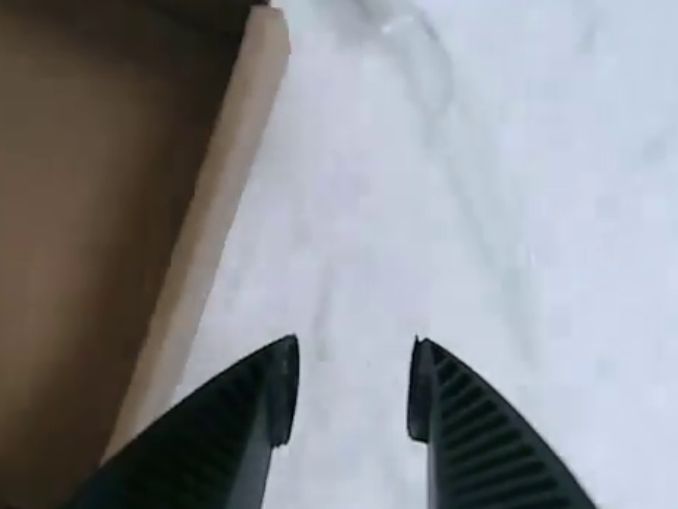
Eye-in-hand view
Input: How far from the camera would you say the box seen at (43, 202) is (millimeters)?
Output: 188
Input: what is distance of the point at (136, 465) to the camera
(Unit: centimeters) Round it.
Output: 10
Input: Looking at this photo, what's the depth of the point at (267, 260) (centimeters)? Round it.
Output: 19
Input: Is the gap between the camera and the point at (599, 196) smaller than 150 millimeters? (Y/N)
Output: N.
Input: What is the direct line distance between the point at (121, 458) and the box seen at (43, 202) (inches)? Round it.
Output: 4
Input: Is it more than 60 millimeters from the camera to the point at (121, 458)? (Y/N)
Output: Y.
